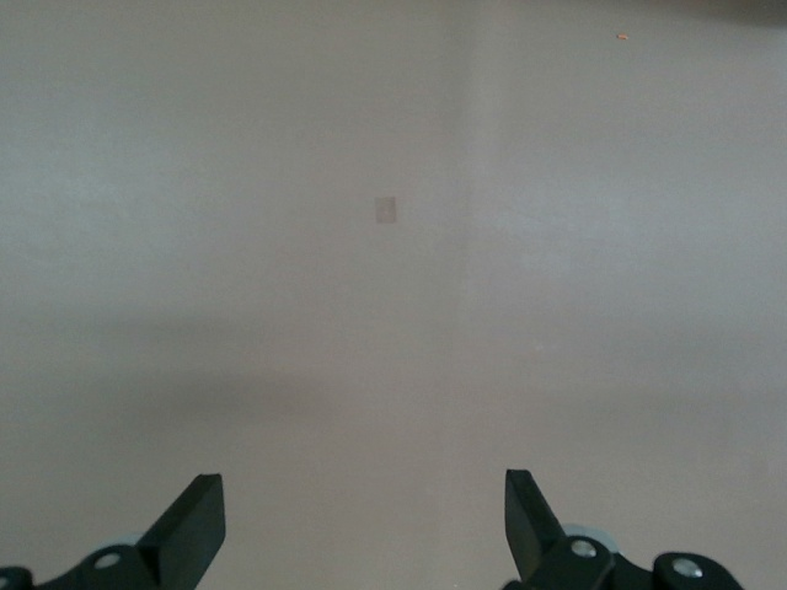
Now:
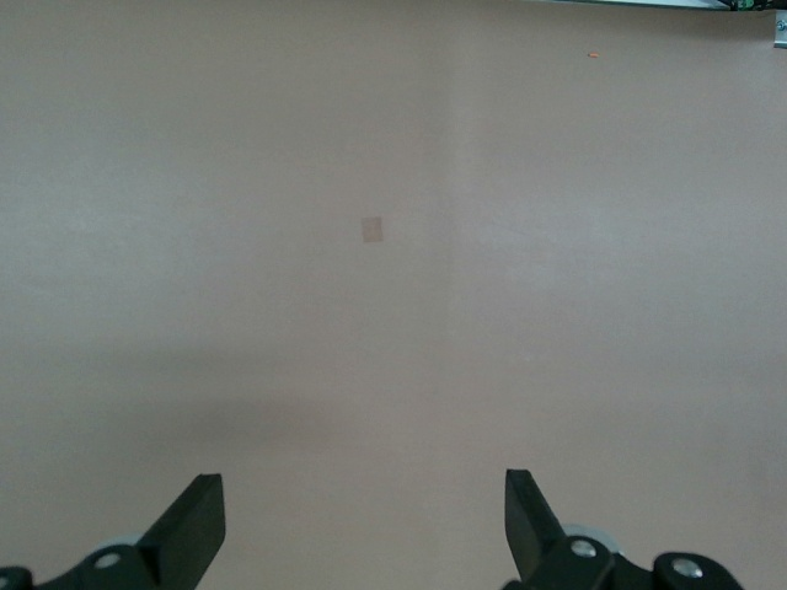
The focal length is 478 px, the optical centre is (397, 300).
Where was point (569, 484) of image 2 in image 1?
[573, 475]
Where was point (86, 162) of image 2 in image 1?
[88, 127]
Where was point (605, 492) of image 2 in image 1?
[608, 483]
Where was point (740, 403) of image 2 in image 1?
[747, 400]
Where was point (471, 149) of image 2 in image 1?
[491, 130]
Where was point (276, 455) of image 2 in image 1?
[278, 437]
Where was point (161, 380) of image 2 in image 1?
[163, 357]
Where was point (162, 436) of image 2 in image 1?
[163, 414]
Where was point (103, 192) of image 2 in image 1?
[106, 159]
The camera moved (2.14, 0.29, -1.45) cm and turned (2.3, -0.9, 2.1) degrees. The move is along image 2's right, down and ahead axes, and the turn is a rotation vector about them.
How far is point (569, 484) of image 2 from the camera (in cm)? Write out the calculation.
Match in image 1: (573, 475)
Lens distortion: small
Without the rotation = (573, 475) rotated by (-2.3, 0.9, -2.1) degrees = (591, 491)
Shift in x = 591 - 569 = 22 px
Pixels from centre = 591 - 397 = 194 px
Depth = (focal length * move right - pixels from centre * move ahead) / shift = (478 * 2.14 - 194 * (-1.45)) / 22 = (1022.92 - (-281.3)) / 22 = 1304.22 / 22 = 59.3 cm
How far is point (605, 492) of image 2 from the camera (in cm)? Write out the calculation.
Match in image 1: (608, 483)
Lens distortion: small
Without the rotation = (608, 483) rotated by (-2.3, 0.9, -2.1) degrees = (628, 499)
Shift in x = 628 - 605 = 23 px
Pixels from centre = 628 - 397 = 231 px
Depth = (focal length * move right - pixels from centre * move ahead) / shift = (478 * 2.14 - 231 * (-1.45)) / 23 = (1022.92 - (-334.95)) / 23 = 1357.87 / 23 = 59.0 cm
